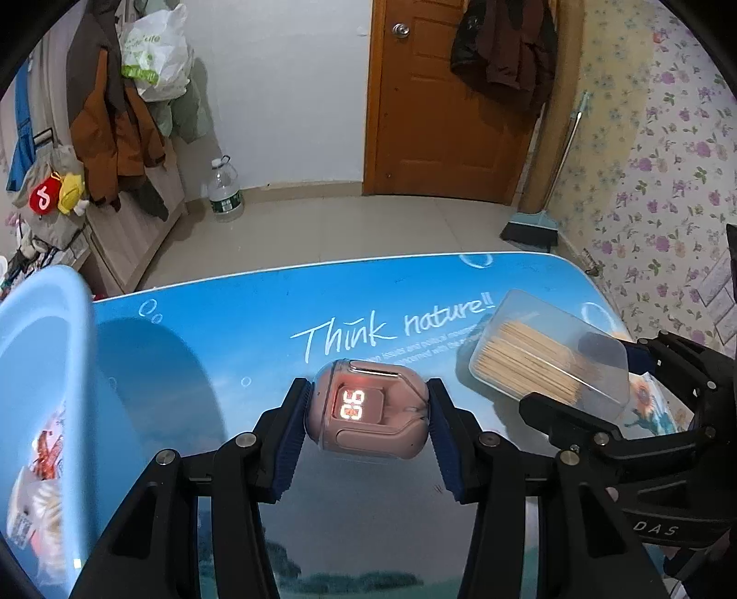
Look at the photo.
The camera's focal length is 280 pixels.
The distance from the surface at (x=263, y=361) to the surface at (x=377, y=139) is 125.2 centimetres.
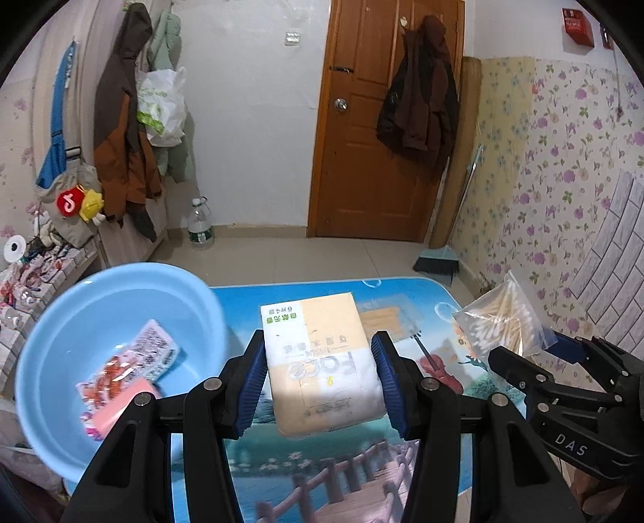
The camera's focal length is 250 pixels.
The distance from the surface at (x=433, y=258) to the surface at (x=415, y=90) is 95.1 centimetres.
